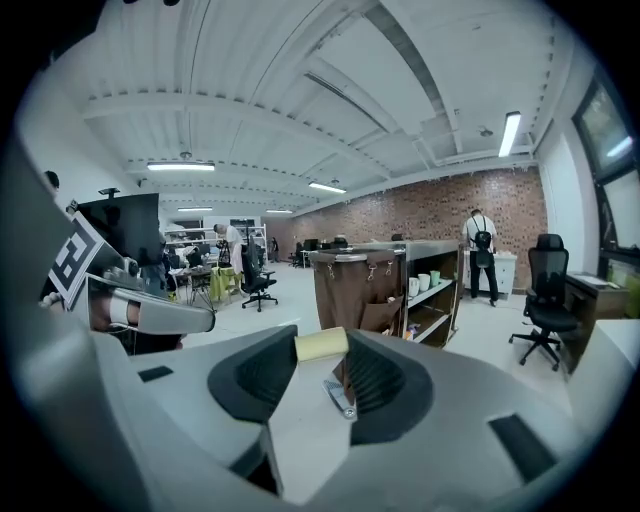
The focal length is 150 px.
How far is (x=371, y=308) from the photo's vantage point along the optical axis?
0.528 metres

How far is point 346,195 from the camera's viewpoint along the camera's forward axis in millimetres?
4698

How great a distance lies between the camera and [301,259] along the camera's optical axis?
5210mm

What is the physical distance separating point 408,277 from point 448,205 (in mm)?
3162

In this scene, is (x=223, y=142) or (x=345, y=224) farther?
(x=345, y=224)

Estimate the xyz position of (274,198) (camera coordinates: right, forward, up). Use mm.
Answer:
(-1531, 4636, 1811)

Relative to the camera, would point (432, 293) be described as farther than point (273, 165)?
No

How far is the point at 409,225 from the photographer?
10.720 ft

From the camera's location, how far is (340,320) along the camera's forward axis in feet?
2.101

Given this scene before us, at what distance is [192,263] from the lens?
317.6 centimetres

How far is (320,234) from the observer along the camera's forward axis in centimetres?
562.3

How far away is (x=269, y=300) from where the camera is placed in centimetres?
278.0

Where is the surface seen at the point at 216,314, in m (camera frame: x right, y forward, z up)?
(-1.779, 2.153, -1.029)

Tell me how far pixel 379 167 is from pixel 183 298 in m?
5.471

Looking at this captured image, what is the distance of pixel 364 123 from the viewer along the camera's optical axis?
1825mm

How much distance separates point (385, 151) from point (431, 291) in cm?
297.4

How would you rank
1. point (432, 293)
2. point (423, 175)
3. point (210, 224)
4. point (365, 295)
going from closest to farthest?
point (365, 295) → point (432, 293) → point (423, 175) → point (210, 224)

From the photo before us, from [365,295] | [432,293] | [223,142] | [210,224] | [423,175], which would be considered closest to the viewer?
[365,295]

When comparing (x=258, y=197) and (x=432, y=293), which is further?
(x=258, y=197)

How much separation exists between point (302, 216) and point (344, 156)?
117.67 inches

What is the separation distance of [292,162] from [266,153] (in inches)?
25.55

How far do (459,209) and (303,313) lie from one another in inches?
141.06

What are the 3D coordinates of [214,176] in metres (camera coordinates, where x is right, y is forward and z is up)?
(-2.738, 3.134, 1.985)
